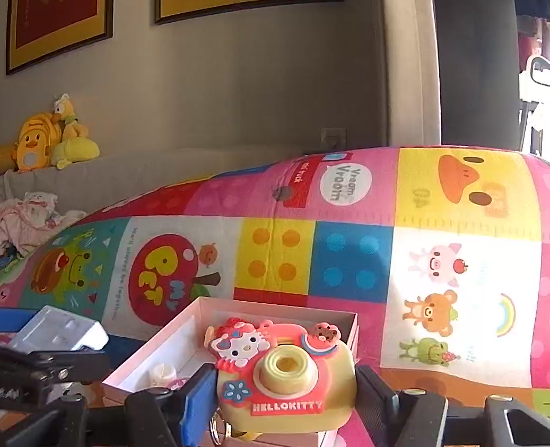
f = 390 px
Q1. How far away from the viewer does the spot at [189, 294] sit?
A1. 53.3 cm

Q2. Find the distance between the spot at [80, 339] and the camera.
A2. 22.1 cm

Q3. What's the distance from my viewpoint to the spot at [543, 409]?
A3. 34.9 cm

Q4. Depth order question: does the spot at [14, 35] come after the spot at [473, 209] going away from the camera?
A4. Yes

